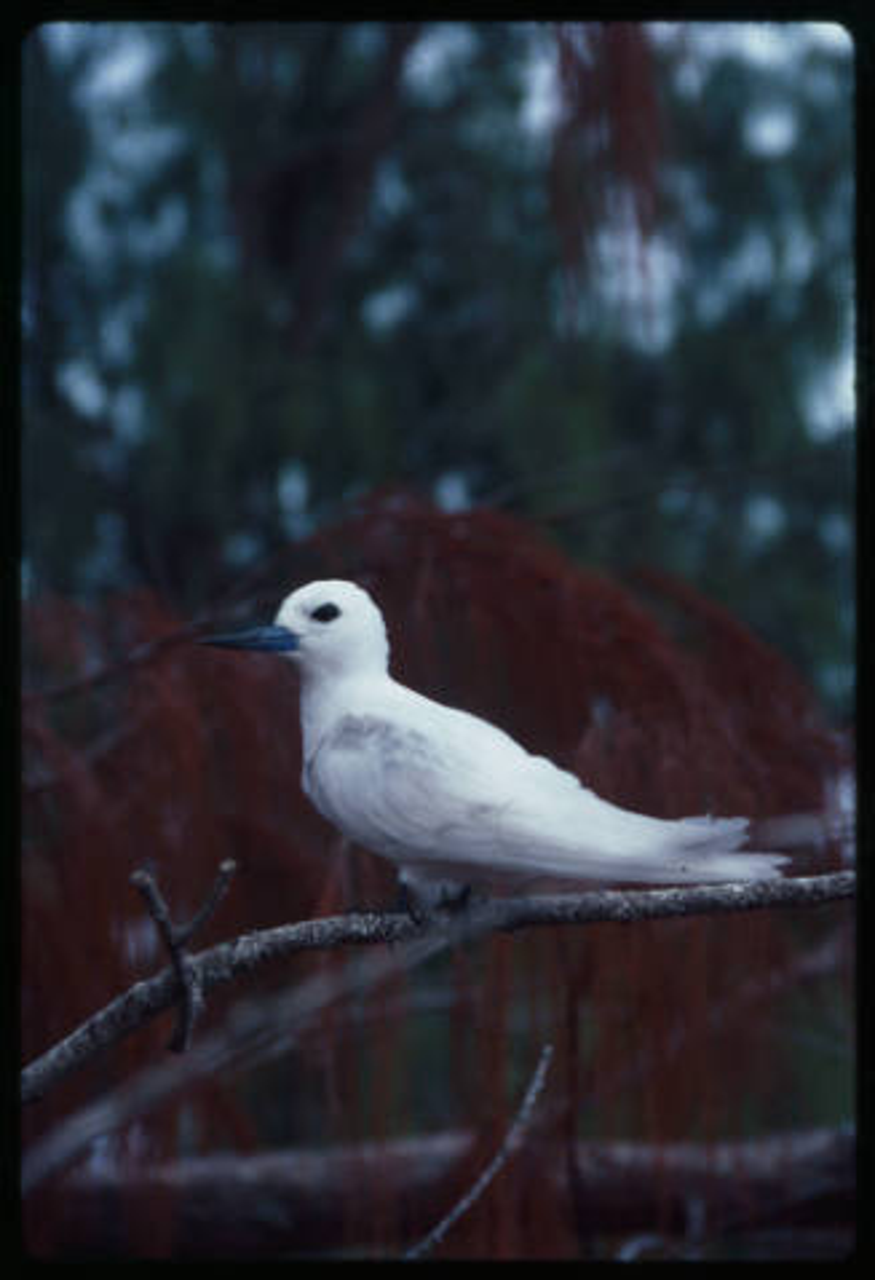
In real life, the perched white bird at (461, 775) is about 12 inches long.
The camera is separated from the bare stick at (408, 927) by 45 inches.
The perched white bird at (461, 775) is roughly 3 inches across.
